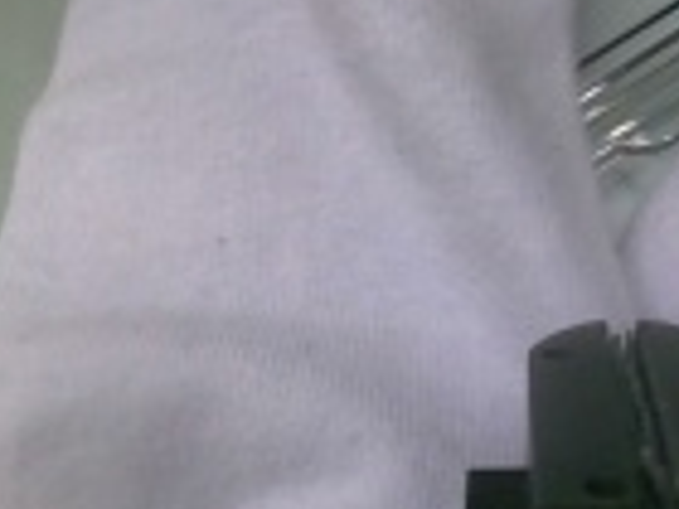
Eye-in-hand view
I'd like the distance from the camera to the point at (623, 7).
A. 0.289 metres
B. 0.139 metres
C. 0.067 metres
B. 0.139 metres
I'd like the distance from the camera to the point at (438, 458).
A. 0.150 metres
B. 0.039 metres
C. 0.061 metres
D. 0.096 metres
D. 0.096 metres
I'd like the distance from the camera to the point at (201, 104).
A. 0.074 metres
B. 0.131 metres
B. 0.131 metres
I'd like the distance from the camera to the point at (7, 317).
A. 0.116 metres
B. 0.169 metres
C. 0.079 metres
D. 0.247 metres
A. 0.116 metres
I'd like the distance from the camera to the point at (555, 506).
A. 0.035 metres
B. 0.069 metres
B. 0.069 metres
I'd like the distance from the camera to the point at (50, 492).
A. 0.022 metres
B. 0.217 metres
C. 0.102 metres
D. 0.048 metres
C. 0.102 metres
